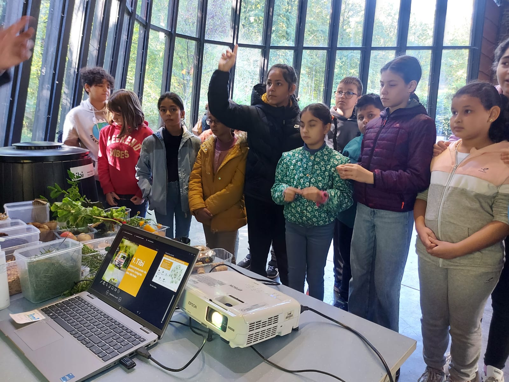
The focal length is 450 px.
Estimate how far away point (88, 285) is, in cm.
149.7
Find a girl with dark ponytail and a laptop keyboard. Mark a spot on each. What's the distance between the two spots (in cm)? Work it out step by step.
Girl with dark ponytail: pixel (388, 192), depth ≈ 211.1 cm
Laptop keyboard: pixel (93, 327), depth ≈ 127.2 cm
Offset across the image ≈ 114.3 cm
Depth offset = 211.1 - 127.2 = 83.9 cm
Distance = √(offset across the image² + depth offset²) = √(114.3² + 83.9²) = 141.8 cm
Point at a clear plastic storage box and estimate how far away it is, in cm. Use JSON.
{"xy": [49, 268], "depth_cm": 141.9}
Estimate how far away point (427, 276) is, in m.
1.993
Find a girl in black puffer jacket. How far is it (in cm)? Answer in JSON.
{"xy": [263, 152], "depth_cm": 254.3}
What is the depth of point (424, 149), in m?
2.026
